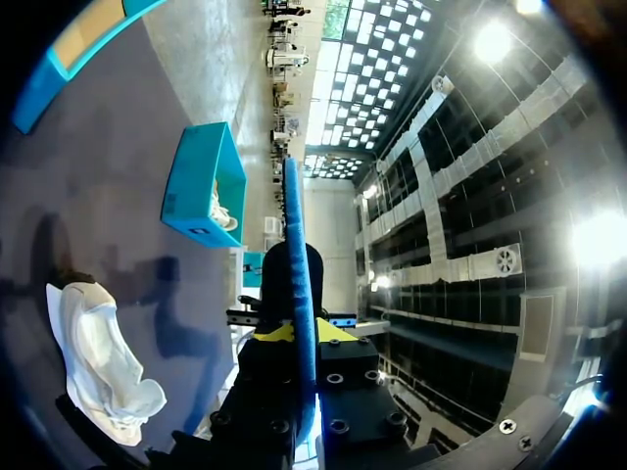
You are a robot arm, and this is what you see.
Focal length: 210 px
Say the depth of the spot at pixel (377, 262). (in m) A rough figure will do. Use a full sentence.
The image puts the spot at pixel (377, 262) at a depth of 8.0 metres.
Less than 0.1 metres from the camera: is that where the insole at (296, 255) is? Answer yes or no.
Yes
Quick one: depth of the spot at pixel (305, 93), in m? A rough figure will do. Use a full sentence.
The estimated depth of the spot at pixel (305, 93) from the camera is 6.4 metres.
What depth does the camera see the spot at pixel (378, 153) at, in m? A rough figure will do. Use a full sentence.
From the viewpoint of this photo, the spot at pixel (378, 153) is 8.8 metres away.
